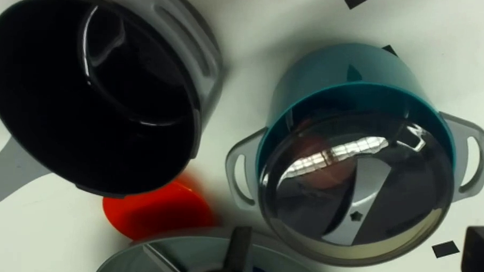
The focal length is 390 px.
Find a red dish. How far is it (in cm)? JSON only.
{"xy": [160, 211], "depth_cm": 34.7}
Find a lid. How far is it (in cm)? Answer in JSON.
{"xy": [406, 194], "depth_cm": 22.2}
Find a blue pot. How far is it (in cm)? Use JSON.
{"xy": [343, 65], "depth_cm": 21.9}
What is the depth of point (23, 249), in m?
0.41
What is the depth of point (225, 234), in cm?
32.6
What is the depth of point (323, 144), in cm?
20.5
